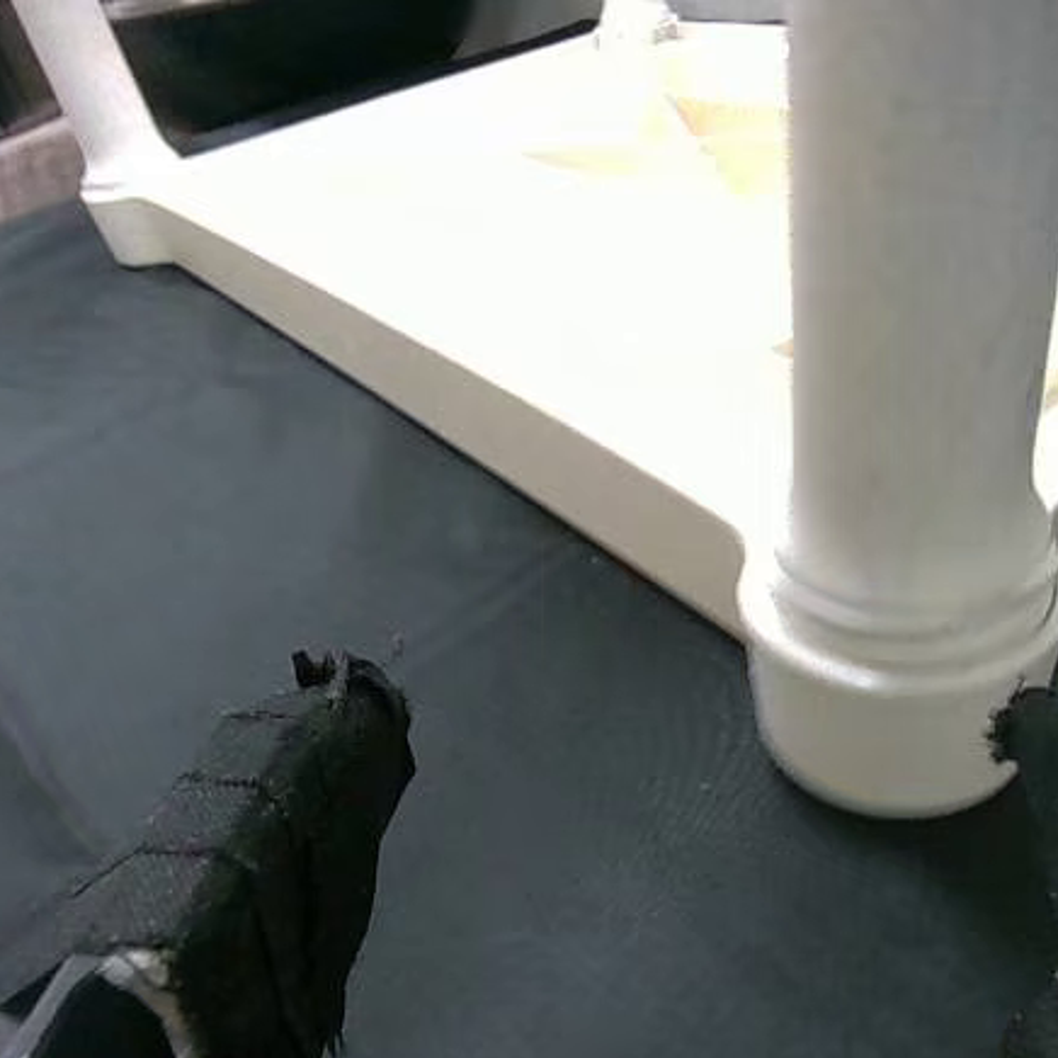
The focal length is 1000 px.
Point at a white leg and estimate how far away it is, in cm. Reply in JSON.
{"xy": [86, 66], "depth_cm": 46.7}
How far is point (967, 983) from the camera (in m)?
0.141
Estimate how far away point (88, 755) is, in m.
0.208
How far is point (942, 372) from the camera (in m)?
0.127
